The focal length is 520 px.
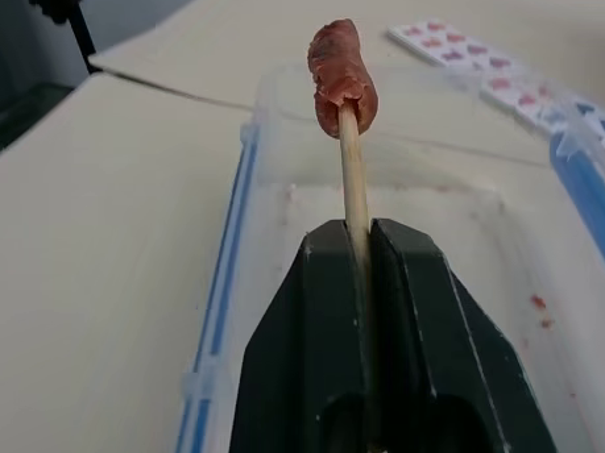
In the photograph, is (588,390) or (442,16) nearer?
(588,390)

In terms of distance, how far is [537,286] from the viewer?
9.29 inches

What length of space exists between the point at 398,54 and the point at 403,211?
20.1cm

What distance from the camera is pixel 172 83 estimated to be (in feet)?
1.255

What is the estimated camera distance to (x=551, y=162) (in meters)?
0.302

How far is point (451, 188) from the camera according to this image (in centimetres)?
28.1

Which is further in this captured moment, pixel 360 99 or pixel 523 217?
pixel 523 217

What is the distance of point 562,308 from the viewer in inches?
8.91

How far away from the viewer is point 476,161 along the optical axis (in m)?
0.300

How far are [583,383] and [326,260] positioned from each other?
17.4 cm

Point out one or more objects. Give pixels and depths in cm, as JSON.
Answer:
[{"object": "wooden skewer", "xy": [353, 170], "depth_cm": 10.9}, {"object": "sausage", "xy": [338, 77], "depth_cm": 13.3}]

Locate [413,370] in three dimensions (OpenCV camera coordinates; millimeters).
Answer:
(13, 17, 61)

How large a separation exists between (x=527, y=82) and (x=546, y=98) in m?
0.026

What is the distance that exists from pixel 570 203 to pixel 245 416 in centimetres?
26.4

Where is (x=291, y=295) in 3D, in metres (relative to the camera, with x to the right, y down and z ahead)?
(-0.002, 0.010, 0.073)

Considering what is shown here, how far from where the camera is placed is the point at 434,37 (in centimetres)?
43.4

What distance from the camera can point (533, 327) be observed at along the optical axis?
22.1 centimetres

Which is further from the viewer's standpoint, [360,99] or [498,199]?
[498,199]
